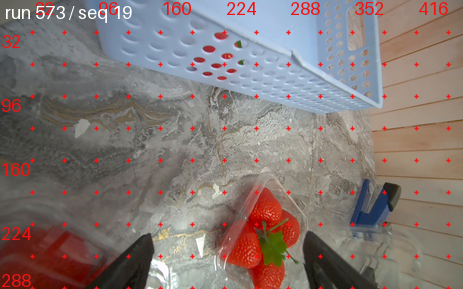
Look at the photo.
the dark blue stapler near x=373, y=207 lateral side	Right
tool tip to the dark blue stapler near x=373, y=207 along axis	189mm
